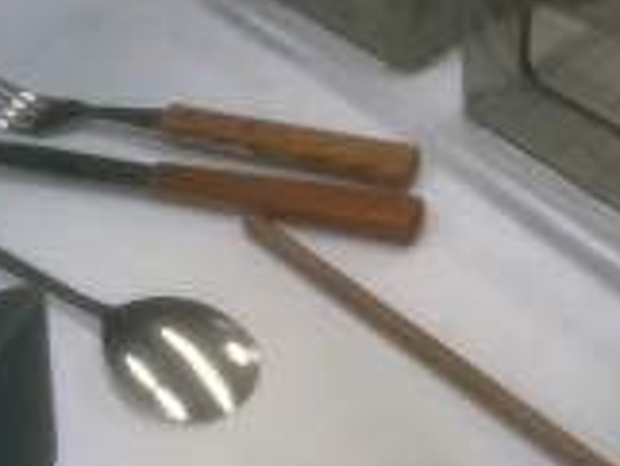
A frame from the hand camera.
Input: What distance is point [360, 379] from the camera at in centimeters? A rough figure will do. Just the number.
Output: 24
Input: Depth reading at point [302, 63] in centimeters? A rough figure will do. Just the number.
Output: 35
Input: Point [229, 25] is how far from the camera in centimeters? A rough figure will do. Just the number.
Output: 38
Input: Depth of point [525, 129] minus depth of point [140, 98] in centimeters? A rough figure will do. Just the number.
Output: -6
